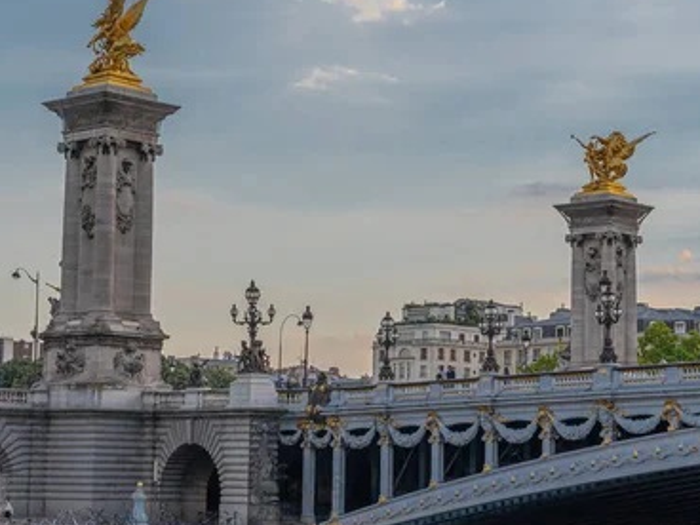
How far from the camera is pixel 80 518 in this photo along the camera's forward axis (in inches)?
2659

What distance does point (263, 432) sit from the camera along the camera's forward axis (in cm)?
6838

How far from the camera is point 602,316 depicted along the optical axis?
7522cm

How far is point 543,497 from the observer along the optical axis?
199ft

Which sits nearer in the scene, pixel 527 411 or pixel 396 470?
pixel 527 411

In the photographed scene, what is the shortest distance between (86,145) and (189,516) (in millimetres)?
14329

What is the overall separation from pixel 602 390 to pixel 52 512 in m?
21.2

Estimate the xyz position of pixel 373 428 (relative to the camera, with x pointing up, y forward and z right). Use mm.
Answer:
(-5677, 66873, 811)

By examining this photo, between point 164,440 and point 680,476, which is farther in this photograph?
point 164,440

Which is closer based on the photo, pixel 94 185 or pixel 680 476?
pixel 680 476

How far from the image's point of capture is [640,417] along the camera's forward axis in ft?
197

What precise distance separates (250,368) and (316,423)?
3.29m

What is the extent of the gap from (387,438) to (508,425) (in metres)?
4.44

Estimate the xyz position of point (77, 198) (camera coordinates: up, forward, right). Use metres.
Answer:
(2.39, 73.66, -10.25)

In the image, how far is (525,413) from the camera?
6186 centimetres

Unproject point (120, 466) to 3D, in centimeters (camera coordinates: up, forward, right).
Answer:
(-733, 7034, -822)

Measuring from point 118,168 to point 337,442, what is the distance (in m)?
13.9

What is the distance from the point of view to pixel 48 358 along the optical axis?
7322 centimetres

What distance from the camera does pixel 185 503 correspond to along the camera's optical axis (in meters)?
72.1

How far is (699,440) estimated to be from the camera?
2184 inches

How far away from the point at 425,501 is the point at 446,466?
18.6ft
